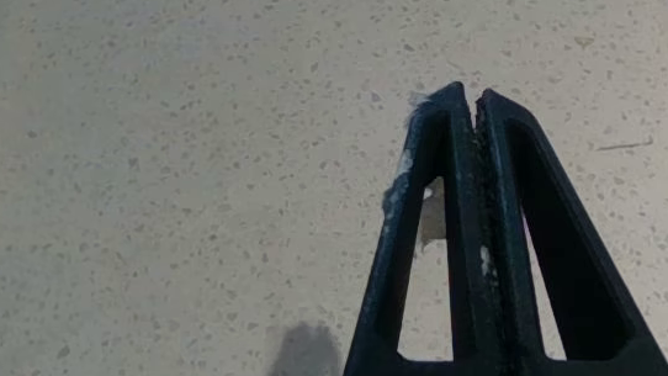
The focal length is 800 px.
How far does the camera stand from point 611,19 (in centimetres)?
38.4

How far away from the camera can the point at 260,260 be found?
34.6 cm

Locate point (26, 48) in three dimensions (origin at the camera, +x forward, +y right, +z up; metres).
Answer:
(0.404, -0.152, 0.070)

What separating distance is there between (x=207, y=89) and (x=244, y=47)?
2.9 centimetres

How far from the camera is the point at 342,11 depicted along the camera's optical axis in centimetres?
39.9

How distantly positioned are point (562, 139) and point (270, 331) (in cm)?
15.5

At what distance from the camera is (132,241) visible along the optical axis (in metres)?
0.355

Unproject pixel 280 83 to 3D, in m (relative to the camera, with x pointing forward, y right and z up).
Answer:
(0.383, -0.025, 0.051)

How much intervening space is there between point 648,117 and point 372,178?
5.17 inches

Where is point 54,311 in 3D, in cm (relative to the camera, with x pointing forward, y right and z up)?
(34.5, -11.6, -5.1)

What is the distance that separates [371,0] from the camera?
40.1 cm

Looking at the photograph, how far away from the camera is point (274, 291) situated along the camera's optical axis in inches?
13.36

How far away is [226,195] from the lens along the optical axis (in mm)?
360

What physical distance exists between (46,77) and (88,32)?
30 millimetres

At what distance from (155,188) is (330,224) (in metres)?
0.081

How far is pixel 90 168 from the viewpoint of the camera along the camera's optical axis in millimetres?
372

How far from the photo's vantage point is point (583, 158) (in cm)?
35.2

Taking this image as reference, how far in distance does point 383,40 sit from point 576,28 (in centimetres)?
9.6
